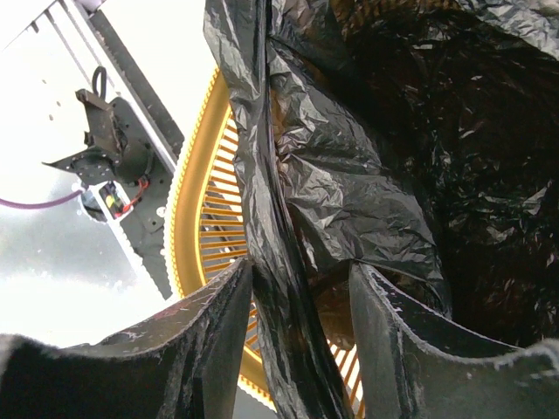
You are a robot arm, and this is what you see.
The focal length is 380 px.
Give the depth of the spot at x=132, y=398 relative to the camera.

5.0 cm

Give me the direct distance from the spot at x=310, y=246 to the spot at x=231, y=353.

6.8 cm

depth from camera for the spot at x=521, y=388

3.1 cm

